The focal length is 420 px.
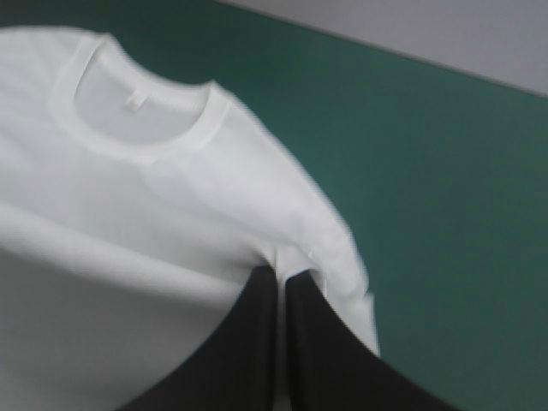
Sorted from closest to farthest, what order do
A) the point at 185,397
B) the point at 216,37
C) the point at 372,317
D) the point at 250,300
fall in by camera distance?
the point at 185,397, the point at 250,300, the point at 372,317, the point at 216,37

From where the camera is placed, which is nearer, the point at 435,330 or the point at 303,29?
the point at 435,330

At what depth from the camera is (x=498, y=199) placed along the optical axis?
0.414m

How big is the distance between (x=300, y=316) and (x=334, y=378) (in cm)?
2.3

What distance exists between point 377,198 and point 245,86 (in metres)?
0.187

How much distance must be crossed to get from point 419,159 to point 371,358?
383 mm

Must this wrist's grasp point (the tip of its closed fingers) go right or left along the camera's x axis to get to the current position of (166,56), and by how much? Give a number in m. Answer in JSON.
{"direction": "left", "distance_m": 0.121}

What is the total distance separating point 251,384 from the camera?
6.6 centimetres

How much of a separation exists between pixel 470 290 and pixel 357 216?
0.116 metres

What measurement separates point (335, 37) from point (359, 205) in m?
0.214

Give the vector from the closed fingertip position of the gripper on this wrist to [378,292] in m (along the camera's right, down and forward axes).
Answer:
(0.091, 0.062, 0.251)

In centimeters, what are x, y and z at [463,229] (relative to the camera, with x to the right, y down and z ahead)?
(17.9, 4.1, 40.1)

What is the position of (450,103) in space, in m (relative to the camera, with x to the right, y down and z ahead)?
(0.193, -0.089, 0.461)

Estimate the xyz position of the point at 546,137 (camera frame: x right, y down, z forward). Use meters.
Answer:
(0.285, -0.050, 0.445)

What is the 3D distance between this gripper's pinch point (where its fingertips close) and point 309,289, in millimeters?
23

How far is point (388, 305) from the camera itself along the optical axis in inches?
14.52

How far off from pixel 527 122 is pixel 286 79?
0.260 metres

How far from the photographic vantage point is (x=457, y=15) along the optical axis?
1.709ft

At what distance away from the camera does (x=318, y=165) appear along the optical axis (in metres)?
0.425

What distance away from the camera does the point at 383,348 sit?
35.3 cm

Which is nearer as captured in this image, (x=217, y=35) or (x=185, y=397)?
(x=185, y=397)

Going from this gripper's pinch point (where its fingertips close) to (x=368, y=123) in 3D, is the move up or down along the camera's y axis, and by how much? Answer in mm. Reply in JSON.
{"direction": "up", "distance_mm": 98}

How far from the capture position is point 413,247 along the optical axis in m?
0.392

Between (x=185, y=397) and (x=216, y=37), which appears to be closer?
(x=185, y=397)

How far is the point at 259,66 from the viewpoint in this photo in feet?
1.565

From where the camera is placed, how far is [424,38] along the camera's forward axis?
50.4cm

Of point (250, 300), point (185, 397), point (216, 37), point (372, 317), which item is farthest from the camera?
point (216, 37)
